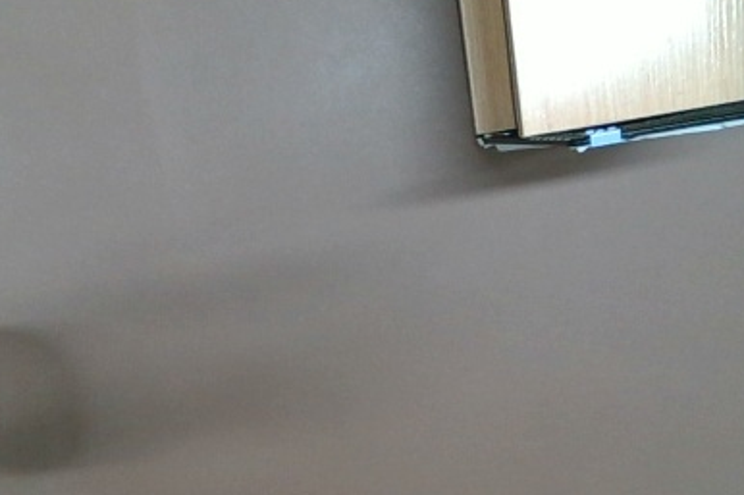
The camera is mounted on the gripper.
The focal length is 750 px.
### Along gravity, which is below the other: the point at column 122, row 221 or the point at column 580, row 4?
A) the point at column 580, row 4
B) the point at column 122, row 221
B)

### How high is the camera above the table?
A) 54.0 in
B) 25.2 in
B)

